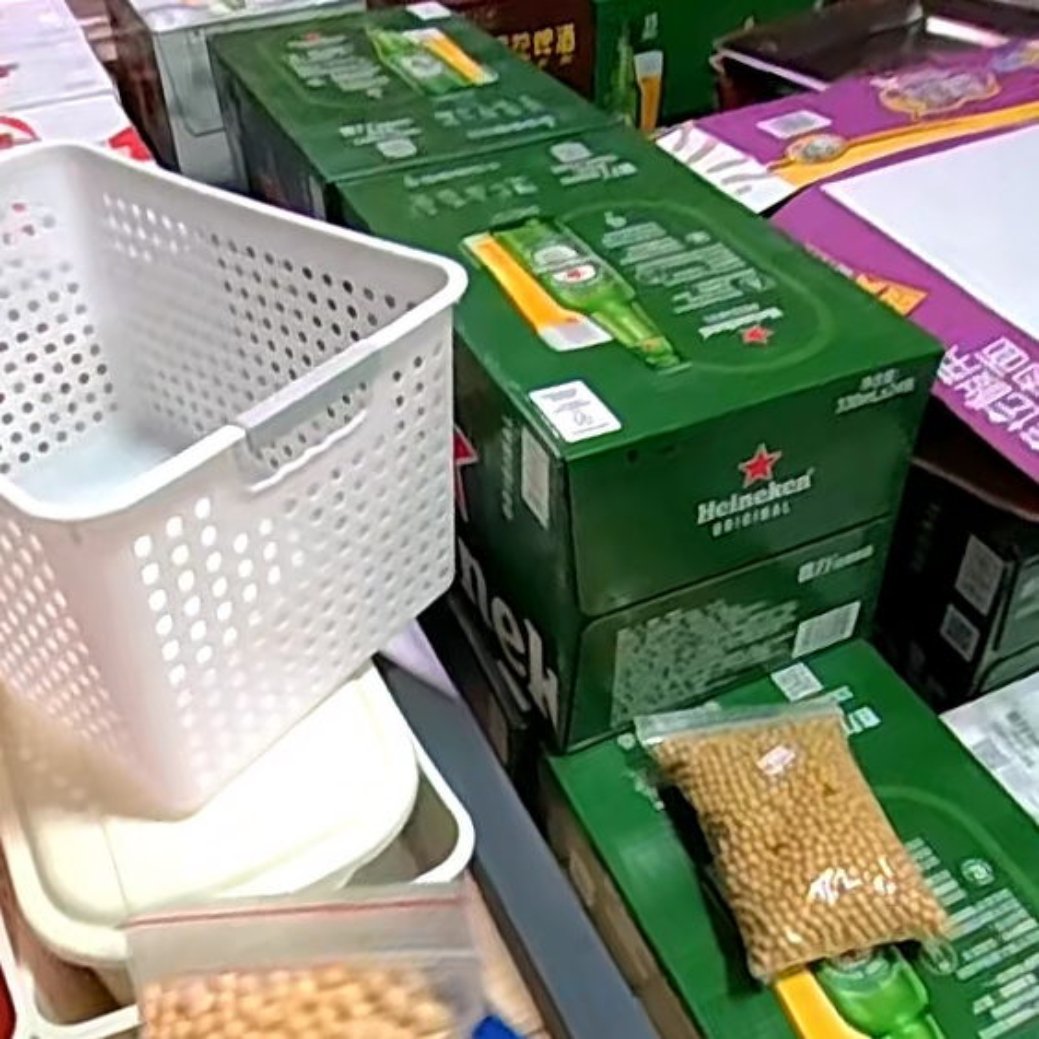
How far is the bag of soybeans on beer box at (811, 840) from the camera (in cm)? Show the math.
Edge pixels: (636, 722), (945, 935)
Real size ≈ 21.4 cm
Apparent size = √((945 − 636)² + (935 − 722)²) = 375 px
Focal length ≈ 1110 px
Depth = focal length × real size / apparent size = 1110 × 21.4 / 375 = 63.3 cm
